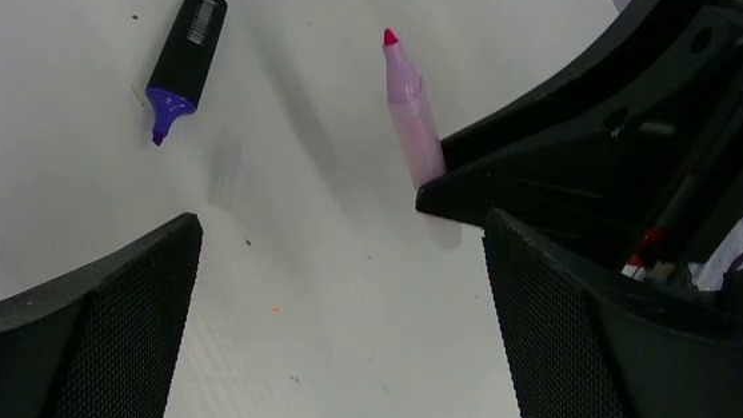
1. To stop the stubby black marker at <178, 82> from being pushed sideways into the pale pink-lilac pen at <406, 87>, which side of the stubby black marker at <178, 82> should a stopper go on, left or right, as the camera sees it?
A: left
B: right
B
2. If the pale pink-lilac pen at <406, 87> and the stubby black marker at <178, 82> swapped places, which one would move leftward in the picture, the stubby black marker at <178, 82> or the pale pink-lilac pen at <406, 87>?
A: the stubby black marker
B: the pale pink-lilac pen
B
